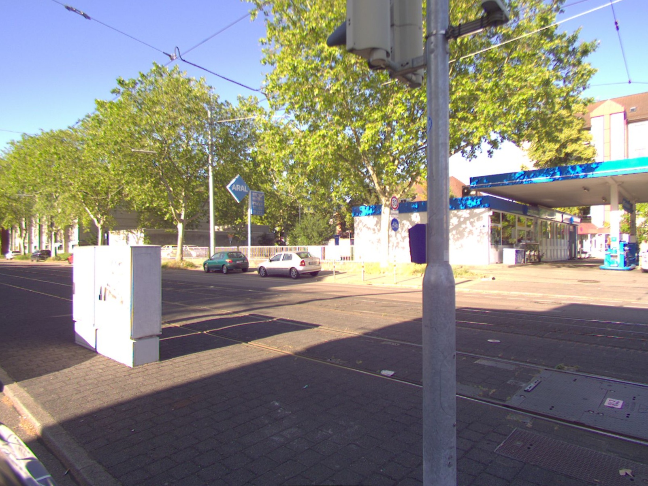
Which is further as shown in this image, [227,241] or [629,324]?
[227,241]

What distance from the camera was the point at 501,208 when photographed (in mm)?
23944

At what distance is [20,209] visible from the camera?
61.7 m

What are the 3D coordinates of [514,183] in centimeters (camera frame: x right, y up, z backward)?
(1023, 309, -2143)

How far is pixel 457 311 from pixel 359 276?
1280 centimetres

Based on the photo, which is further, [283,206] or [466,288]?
[283,206]

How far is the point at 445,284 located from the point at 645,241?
13012 mm

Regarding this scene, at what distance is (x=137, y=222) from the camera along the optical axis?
65.9 m

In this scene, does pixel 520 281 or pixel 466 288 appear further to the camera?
pixel 520 281

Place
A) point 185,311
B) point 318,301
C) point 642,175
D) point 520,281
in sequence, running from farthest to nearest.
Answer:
point 642,175, point 520,281, point 318,301, point 185,311

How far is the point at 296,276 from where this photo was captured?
21.3m

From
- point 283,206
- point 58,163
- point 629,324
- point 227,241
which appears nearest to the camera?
point 629,324

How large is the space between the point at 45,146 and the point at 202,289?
128 ft

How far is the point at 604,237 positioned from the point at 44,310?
2115 inches

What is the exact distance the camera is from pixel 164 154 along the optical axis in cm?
3120

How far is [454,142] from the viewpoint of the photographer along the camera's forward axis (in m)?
1.91

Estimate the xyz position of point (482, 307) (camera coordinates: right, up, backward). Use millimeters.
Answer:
(3639, -1436, -9177)

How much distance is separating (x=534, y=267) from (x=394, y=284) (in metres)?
10.2

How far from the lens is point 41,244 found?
248 feet

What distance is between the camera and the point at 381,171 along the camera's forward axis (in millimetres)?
24749

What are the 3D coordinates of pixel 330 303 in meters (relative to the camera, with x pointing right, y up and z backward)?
(0.16, -1.44, -9.95)

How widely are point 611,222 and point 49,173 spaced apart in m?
63.6

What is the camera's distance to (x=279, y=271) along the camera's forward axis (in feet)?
72.5
